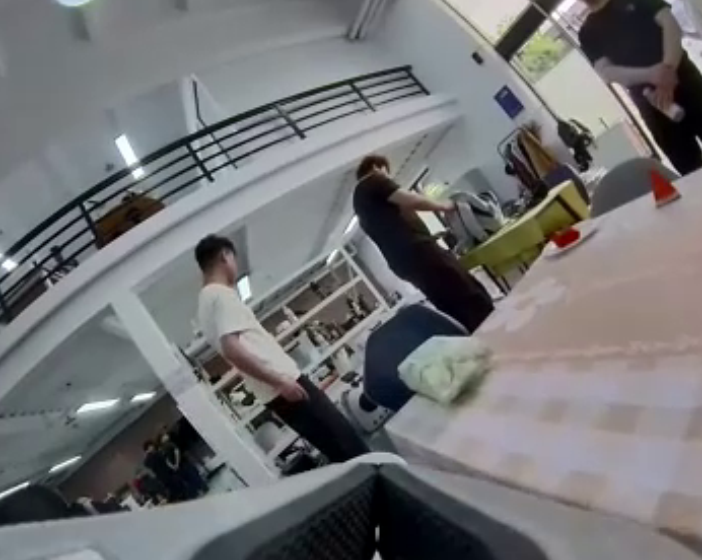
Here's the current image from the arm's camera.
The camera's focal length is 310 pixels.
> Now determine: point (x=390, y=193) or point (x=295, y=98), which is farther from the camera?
point (x=295, y=98)
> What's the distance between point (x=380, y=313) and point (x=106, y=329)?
290 centimetres
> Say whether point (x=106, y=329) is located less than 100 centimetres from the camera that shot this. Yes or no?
no
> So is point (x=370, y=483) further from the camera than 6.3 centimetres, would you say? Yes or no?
yes
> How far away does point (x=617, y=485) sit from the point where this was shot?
13 centimetres
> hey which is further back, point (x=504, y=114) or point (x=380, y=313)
point (x=504, y=114)
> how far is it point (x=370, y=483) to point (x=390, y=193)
177 centimetres
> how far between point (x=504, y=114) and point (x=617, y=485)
487 centimetres
